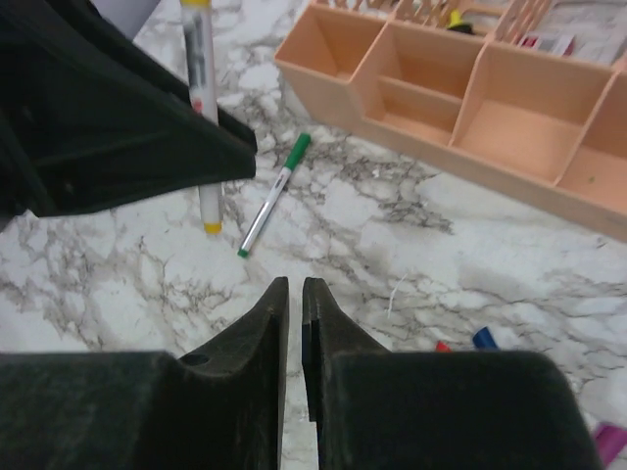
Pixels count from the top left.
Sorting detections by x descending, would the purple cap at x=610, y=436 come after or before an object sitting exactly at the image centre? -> before
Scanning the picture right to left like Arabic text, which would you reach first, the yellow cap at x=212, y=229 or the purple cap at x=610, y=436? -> the purple cap
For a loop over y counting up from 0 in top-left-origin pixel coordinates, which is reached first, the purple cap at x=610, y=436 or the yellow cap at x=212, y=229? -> the yellow cap
